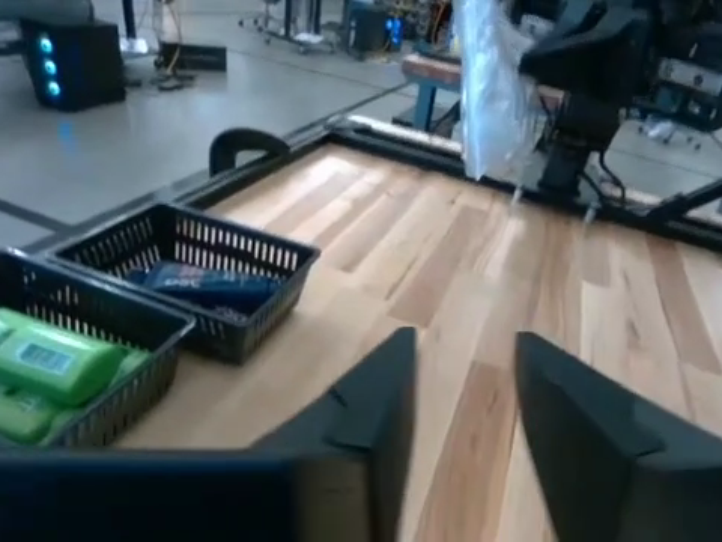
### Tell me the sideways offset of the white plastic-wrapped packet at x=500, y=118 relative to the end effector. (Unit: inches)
right by 1.2 inches

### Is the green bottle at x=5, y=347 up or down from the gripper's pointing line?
down

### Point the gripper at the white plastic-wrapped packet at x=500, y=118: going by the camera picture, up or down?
up

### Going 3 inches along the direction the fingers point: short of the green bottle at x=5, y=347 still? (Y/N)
Y

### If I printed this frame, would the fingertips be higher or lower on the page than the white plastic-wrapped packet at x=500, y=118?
lower

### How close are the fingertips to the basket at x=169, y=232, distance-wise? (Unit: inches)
15.1 inches

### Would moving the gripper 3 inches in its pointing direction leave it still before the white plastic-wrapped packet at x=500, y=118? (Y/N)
Y

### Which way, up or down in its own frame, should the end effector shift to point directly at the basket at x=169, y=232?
down

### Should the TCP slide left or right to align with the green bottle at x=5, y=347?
left

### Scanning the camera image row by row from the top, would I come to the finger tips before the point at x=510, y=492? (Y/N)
Y

